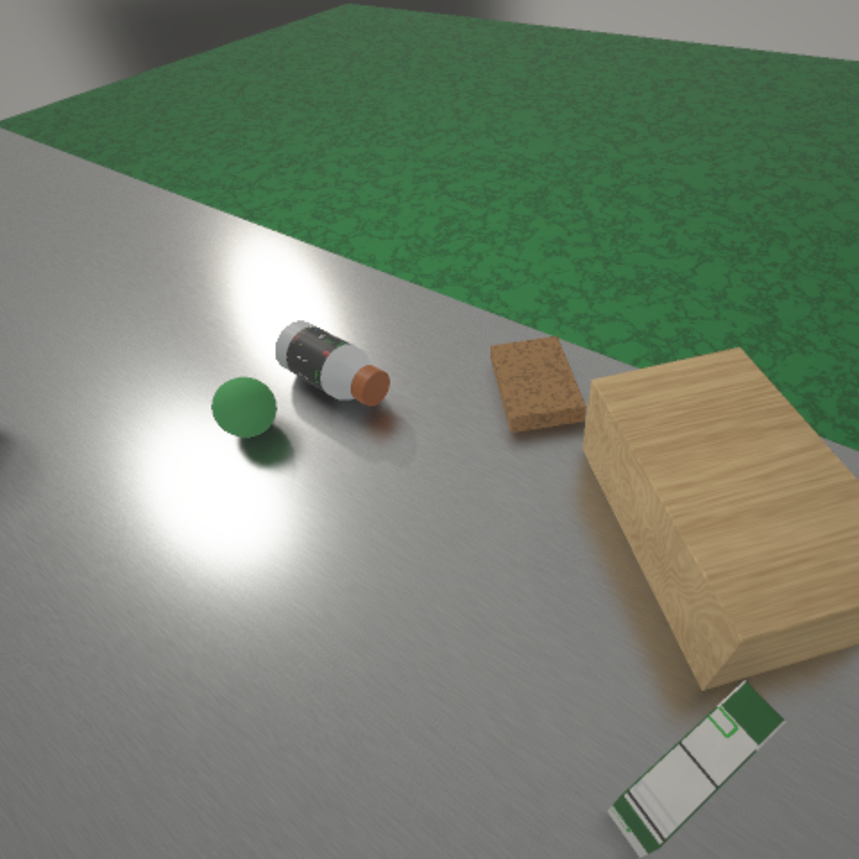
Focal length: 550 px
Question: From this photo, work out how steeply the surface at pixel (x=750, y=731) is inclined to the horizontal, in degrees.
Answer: 0

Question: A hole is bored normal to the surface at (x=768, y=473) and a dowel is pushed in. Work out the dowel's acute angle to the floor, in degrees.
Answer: 90

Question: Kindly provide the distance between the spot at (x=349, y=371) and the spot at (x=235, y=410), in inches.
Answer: 3

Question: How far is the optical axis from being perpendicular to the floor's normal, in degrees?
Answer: 48

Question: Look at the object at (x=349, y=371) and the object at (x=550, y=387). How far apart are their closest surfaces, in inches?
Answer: 3

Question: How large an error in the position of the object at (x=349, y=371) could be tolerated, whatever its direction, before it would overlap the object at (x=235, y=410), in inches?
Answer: 1

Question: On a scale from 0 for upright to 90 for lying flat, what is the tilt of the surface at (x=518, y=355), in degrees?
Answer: 90

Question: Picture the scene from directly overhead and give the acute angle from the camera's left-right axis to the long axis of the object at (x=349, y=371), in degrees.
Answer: 40

